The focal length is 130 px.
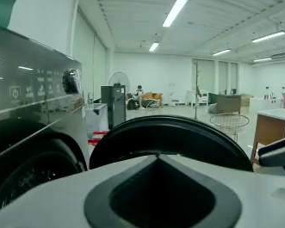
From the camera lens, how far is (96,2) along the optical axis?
2085 mm

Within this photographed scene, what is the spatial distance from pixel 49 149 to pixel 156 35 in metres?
4.831

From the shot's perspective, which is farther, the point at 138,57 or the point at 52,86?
the point at 138,57

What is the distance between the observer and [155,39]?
437.3cm

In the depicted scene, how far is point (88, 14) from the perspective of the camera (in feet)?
7.259

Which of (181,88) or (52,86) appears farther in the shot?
(181,88)

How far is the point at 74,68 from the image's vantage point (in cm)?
30.2

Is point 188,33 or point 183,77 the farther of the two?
point 183,77

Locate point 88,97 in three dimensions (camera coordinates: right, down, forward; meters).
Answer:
(-0.568, -0.164, 1.335)

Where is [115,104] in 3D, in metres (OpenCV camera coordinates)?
(-0.565, -0.188, 2.650)

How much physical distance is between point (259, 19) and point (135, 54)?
4341 mm

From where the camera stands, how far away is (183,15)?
2.598 meters

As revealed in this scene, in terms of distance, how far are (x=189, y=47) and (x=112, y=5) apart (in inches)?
136.73

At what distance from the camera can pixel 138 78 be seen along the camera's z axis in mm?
5160

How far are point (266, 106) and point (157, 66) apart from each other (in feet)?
15.142

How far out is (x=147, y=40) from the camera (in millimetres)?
4520

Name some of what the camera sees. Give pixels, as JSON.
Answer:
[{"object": "door", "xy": [165, 133]}]

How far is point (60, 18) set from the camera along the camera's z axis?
121.1cm
